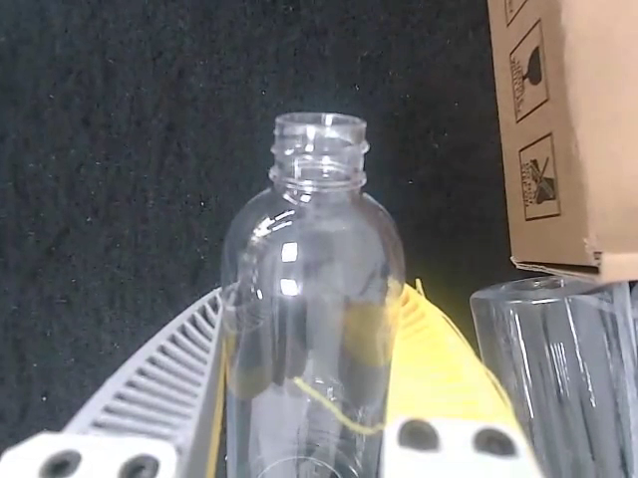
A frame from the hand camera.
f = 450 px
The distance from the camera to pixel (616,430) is 0.152 m.
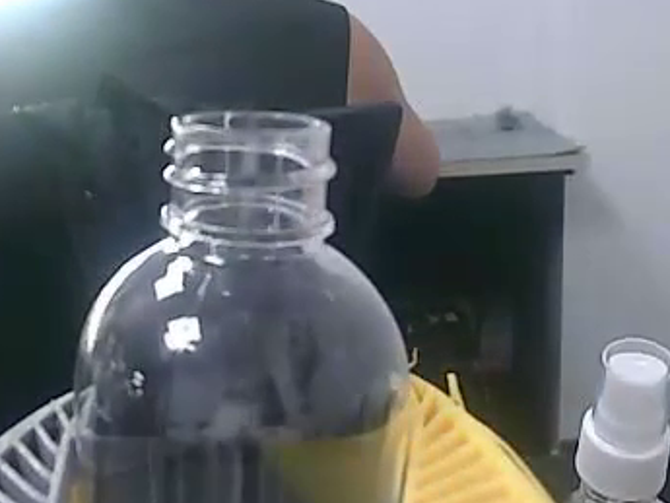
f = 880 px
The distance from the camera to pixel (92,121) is 0.609 m.
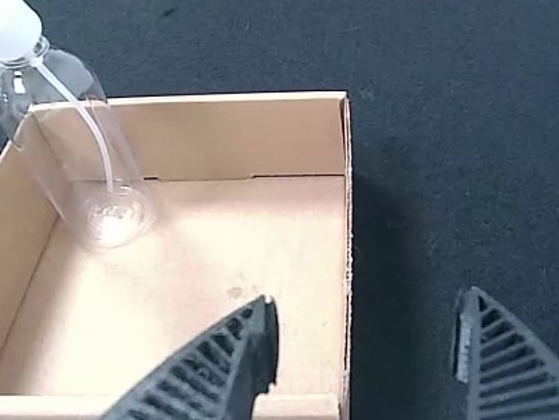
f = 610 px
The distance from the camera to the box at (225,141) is 0.285 m.
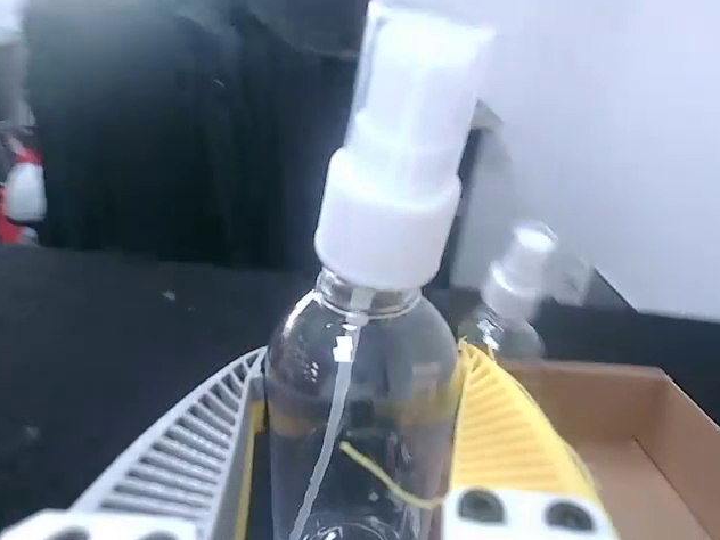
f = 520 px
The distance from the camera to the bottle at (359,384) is 0.100 m.
